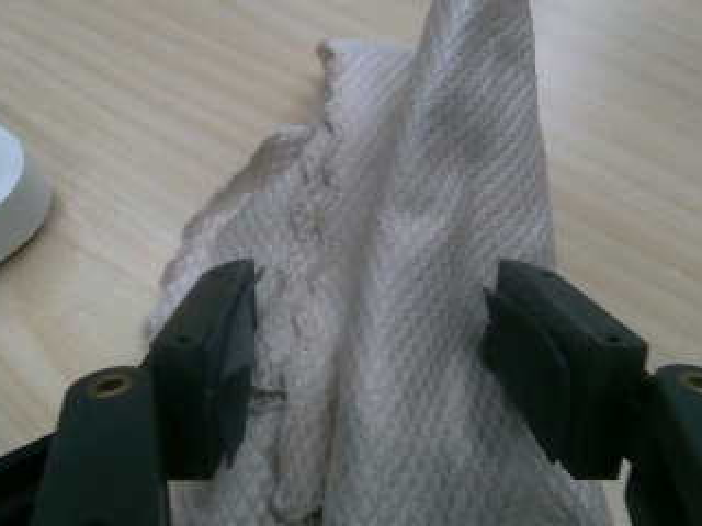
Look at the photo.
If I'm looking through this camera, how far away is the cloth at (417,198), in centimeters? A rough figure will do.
10 cm
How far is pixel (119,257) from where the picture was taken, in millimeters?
119 mm
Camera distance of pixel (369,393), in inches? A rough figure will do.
3 in
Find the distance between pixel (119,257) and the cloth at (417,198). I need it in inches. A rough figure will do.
3 in
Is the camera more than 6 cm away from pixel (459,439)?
Yes
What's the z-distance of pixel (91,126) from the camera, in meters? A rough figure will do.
0.14 m
